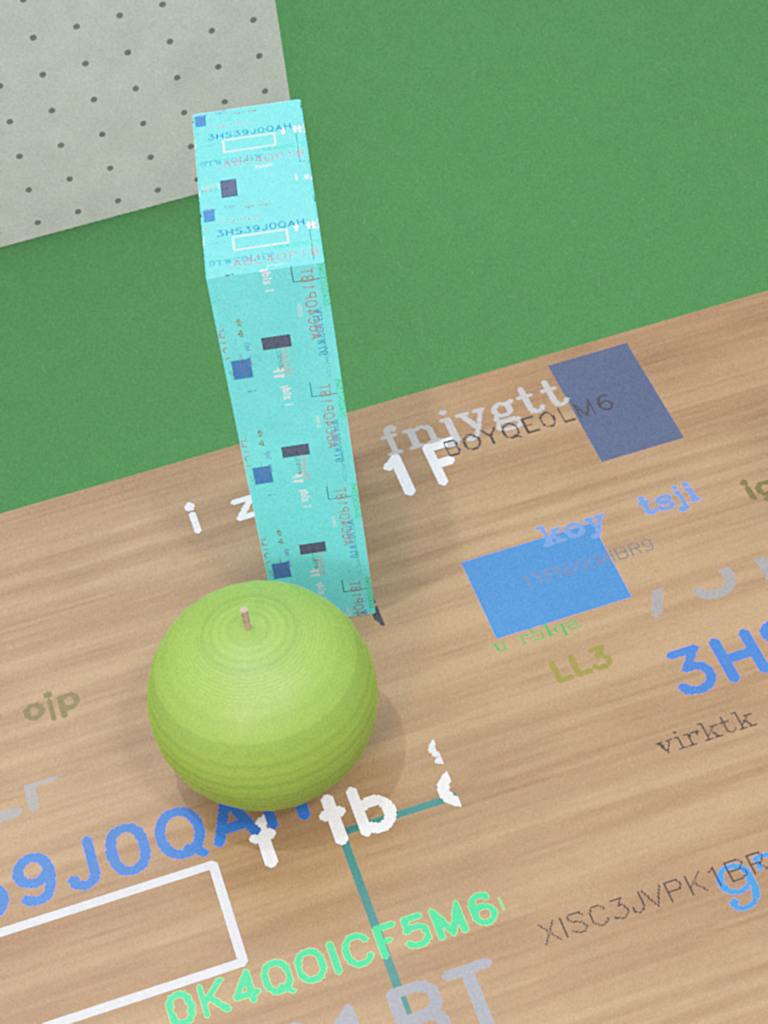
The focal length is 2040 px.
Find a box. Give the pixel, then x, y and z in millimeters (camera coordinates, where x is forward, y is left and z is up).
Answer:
(281,348), at (684, 34, 55)

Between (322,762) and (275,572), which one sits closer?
(322,762)

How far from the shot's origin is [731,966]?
2.219 feet

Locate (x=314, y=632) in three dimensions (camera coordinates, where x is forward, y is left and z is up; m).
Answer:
(0.697, 0.024, -0.041)

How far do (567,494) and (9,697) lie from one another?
0.236 metres

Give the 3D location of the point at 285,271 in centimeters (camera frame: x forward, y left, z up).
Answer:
(66.0, 3.2, 7.8)

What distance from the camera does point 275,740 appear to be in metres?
0.684

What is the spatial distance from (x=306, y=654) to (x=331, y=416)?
8.4cm

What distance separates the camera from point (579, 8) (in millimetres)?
2428

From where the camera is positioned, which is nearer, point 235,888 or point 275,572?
point 235,888

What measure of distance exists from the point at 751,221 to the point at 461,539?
1.411 meters

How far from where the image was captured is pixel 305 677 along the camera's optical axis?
0.687m

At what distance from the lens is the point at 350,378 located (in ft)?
6.683

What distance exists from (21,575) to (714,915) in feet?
1.019

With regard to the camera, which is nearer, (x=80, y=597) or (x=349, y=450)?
(x=349, y=450)

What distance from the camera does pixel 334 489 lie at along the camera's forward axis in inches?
29.03

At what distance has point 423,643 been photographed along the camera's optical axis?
78.0 centimetres

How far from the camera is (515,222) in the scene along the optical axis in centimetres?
217.5
